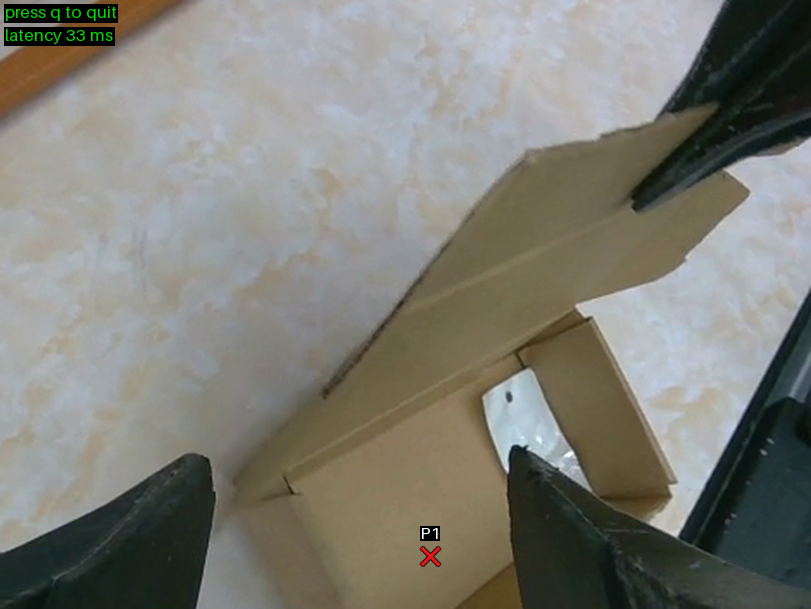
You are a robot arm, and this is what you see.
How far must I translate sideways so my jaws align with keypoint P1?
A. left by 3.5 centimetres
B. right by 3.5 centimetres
B. right by 3.5 centimetres

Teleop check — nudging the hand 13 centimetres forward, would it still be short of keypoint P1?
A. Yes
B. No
B. No

